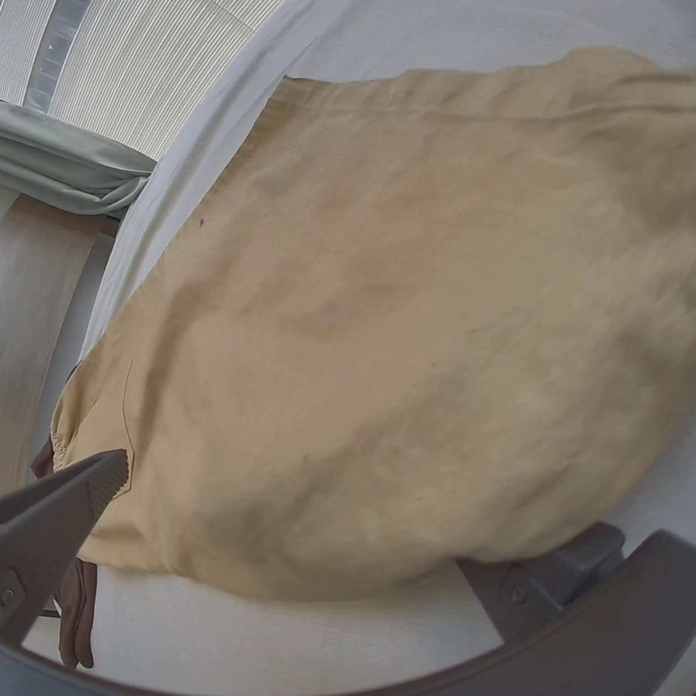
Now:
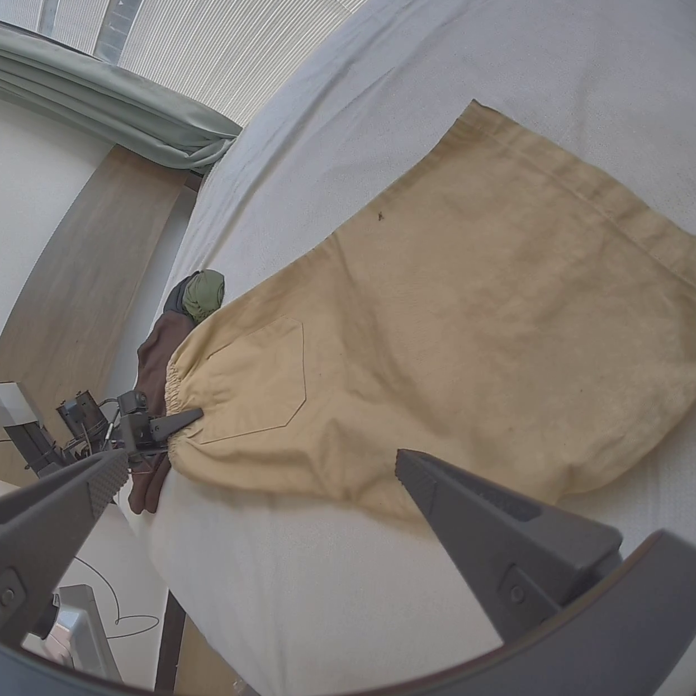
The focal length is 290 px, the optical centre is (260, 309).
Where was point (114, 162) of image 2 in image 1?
[19, 214]
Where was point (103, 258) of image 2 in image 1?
[7, 330]
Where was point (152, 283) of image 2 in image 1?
[65, 356]
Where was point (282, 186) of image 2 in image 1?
[177, 228]
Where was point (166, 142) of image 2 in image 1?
[74, 187]
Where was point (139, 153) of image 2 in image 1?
[46, 201]
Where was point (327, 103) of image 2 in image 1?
[234, 107]
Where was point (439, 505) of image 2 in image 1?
on the gripper
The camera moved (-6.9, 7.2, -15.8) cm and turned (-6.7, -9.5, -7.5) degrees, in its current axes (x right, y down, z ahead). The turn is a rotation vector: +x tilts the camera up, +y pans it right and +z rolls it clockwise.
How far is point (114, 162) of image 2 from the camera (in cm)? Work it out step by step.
Same point in image 1: (19, 214)
Lens distortion: too large to triangulate
Depth by eye ≈ 116.5 cm
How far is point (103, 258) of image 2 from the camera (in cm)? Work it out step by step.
Same point in image 1: (7, 330)
Lens distortion: too large to triangulate
Depth by eye ≈ 102.2 cm
